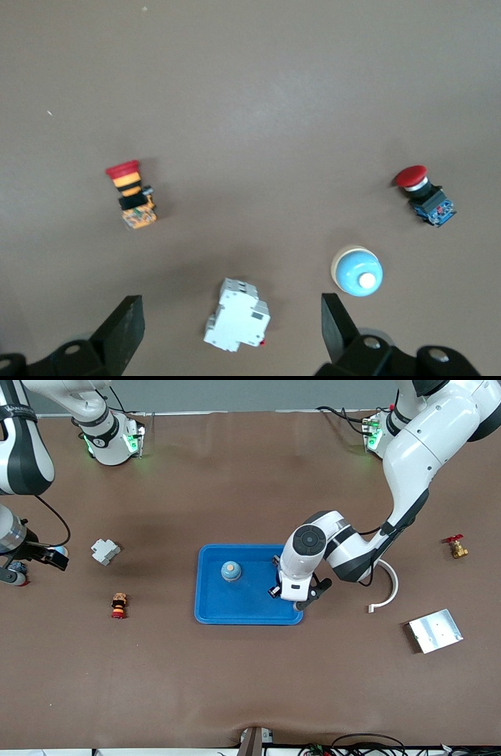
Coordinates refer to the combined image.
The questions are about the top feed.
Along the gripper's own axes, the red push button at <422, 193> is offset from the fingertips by 22.7 centimeters to the right, 3.0 centimeters up and 21.5 centimeters forward.
